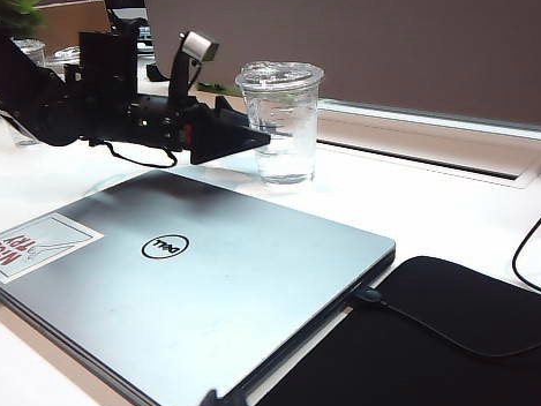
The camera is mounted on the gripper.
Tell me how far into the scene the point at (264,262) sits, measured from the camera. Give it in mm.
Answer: Maybe 412 millimeters.
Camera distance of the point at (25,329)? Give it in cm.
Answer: About 39.3 centimeters.
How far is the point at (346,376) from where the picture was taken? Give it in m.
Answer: Looks like 0.311 meters.
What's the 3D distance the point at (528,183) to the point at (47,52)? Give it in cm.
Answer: Somewhere around 96.8 centimeters.
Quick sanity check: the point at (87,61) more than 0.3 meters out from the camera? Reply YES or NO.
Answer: YES.
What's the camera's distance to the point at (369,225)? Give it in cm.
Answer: Somewhere near 49.3 centimeters.
